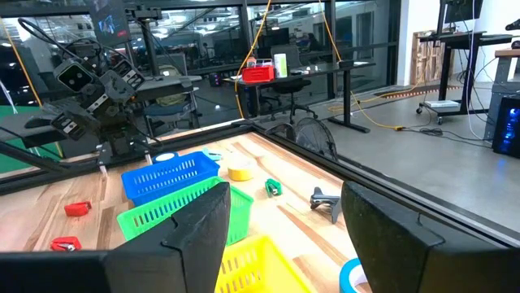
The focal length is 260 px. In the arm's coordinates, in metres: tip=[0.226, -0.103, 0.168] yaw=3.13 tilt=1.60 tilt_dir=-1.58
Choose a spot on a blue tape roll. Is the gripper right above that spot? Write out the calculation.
Blue tape roll: pixel (353, 277)
Spot straight below the gripper: below the picture
Error right in the picture ≈ 0.060 m
Error up in the picture ≈ 0.114 m
Picture right, in the arm's axes = (cos(yaw), sin(yaw)) = (cos(3.13), sin(3.13)) = (-1.000, 0.012)
Picture up, in the arm's axes = (-sin(yaw), cos(yaw)) = (-0.012, -1.000)
Move = error right · picture right + error up · picture up = 0.060 · (-1.000, 0.012) + 0.114 · (-0.012, -1.000) = (-0.061, -0.113) m
Target = tip + move = (0.226, -0.103) + (-0.061, -0.113) = (0.165, -0.216) m
Length of the move = √((-0.061)² + (-0.113)²) = 0.128 m
Lined up (within 0.02 m)? 0.128 ≥ 0.02, so no
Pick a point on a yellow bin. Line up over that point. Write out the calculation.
Yellow bin: pixel (257, 269)
Spot straight below the gripper: below the picture
Error right in the picture ≈ -0.038 m
Error up in the picture ≈ 0.127 m
Picture right, in the arm's axes = (cos(yaw), sin(yaw)) = (cos(3.13), sin(3.13)) = (-1.000, 0.012)
Picture up, in the arm's axes = (-sin(yaw), cos(yaw)) = (-0.012, -1.000)
Move = error right · picture right + error up · picture up = -0.038 · (-1.000, 0.012) + 0.127 · (-0.012, -1.000) = (0.036, -0.127) m
Target = tip + move = (0.226, -0.103) + (0.036, -0.127) = (0.262, -0.230) m
Length of the move = √(0.036² + (-0.127)²) = 0.132 m
Lined up before moving (within 0.02 m)? 0.132 ≥ 0.02, so no
